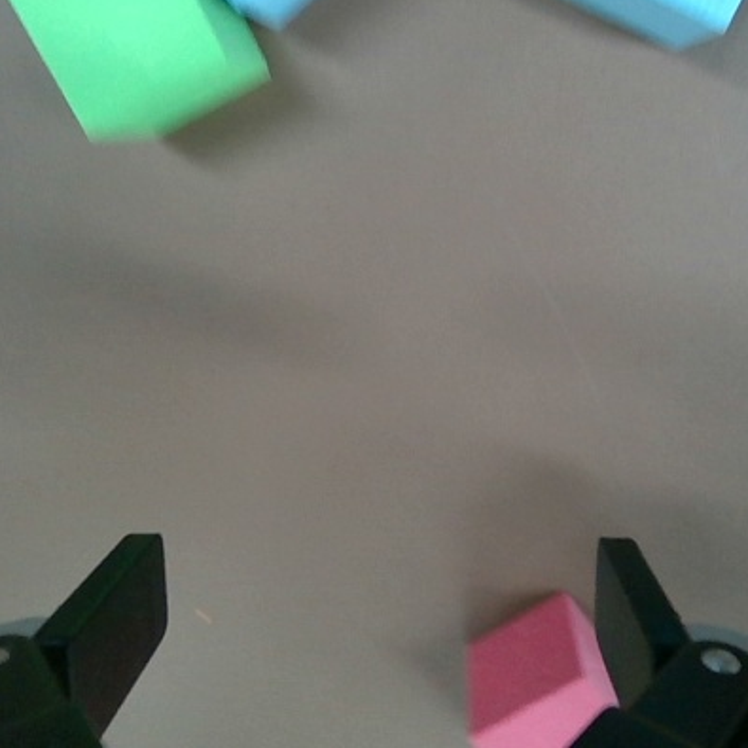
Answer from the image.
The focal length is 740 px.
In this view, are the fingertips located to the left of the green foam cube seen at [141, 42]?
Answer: no
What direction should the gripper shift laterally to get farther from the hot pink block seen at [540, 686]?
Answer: left
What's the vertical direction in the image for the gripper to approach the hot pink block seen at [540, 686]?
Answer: down
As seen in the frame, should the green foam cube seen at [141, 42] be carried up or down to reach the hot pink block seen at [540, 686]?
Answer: down
